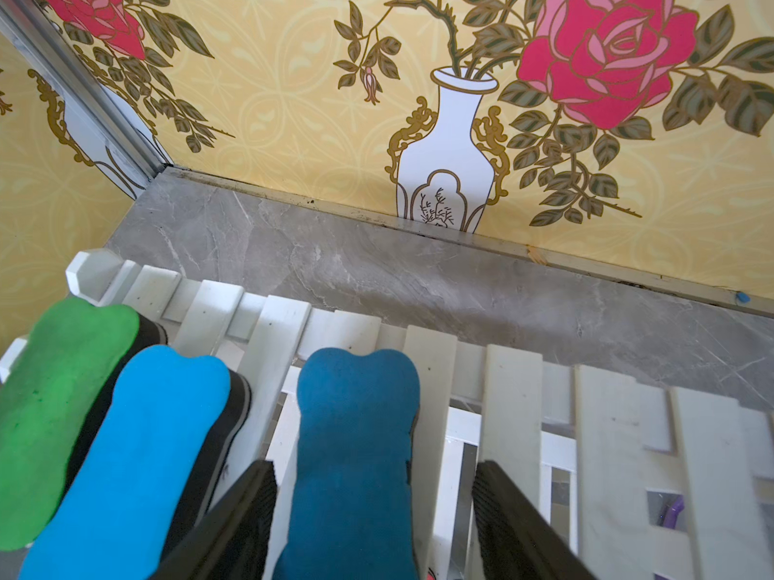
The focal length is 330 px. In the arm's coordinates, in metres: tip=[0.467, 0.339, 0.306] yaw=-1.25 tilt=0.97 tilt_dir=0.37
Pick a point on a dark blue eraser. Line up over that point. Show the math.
Dark blue eraser: at (355, 427)
Going straight down, the gripper lands at: (369, 478)
Error right in the picture ≈ -0.003 m
Error up in the picture ≈ 0.013 m
Picture right, in the arm's axes = (cos(yaw), sin(yaw)) = (cos(-1.25), sin(-1.25)) = (0.315, -0.949)
Picture up, in the arm's axes = (-sin(yaw), cos(yaw)) = (0.949, 0.315)
Move = error right × picture right + error up × picture up = -0.003 × (0.315, -0.949) + 0.013 × (0.949, 0.315) = (0.011, 0.007) m
Goal = tip + move = (0.467, 0.339) + (0.011, 0.007) = (0.478, 0.346) m
Distance to move = √(0.011² + 0.007²) = 0.013 m
Already lined up (within 0.02 m)? 0.013 < 0.02, so yes
